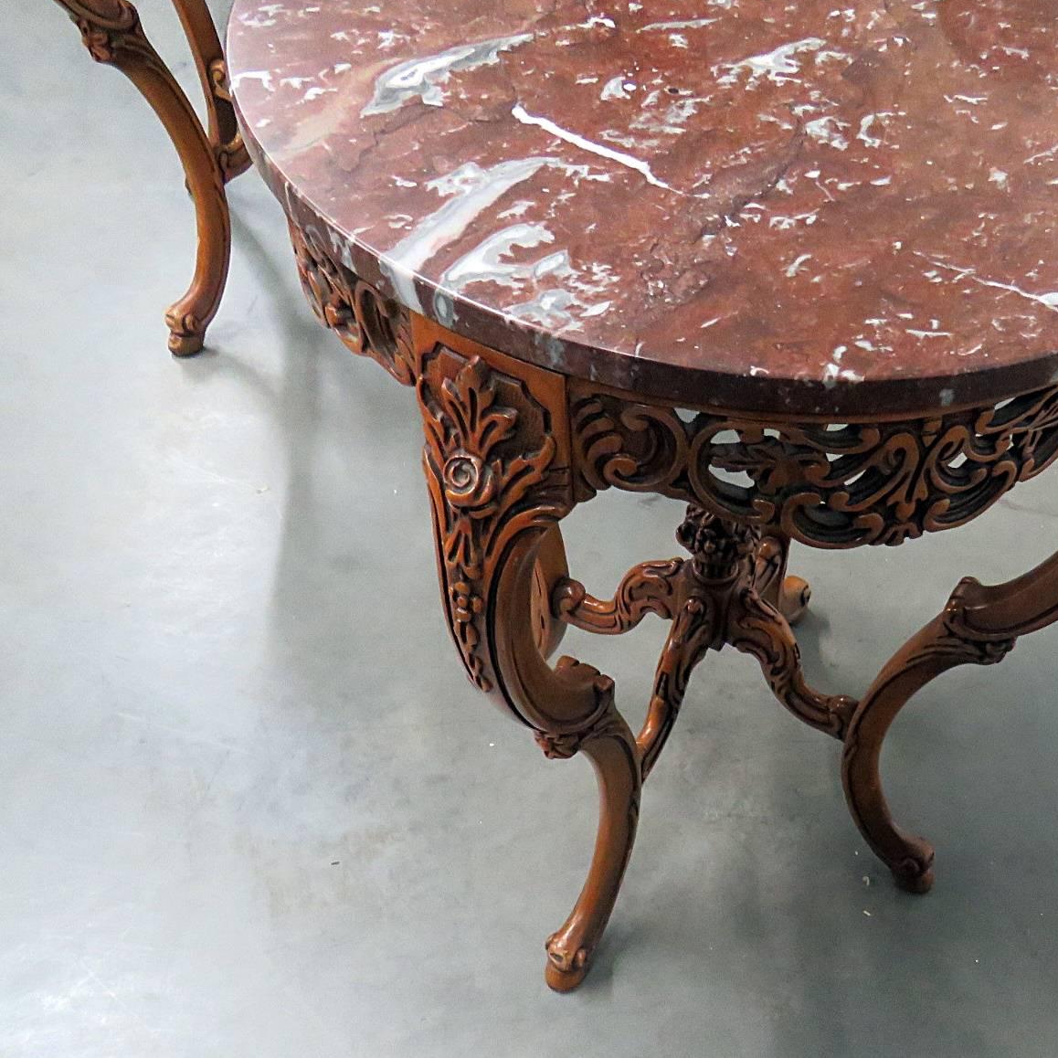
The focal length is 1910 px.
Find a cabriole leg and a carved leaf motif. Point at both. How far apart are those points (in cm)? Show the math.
Cabriole leg: pixel (514, 591), depth: about 138.0 cm
Carved leaf motif: pixel (480, 493), depth: about 130.2 cm
Gap across the image: about 7.1 cm
Depth gap = 138.0 - 130.2 = 7.8 cm
Total distance = sqrt(gap across the image^2 + depth gap^2) = sqrt(7.1^2 + 7.8^2) = 10.5 cm
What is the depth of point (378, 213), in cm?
129.2
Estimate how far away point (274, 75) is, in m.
1.412
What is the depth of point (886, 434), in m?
1.266
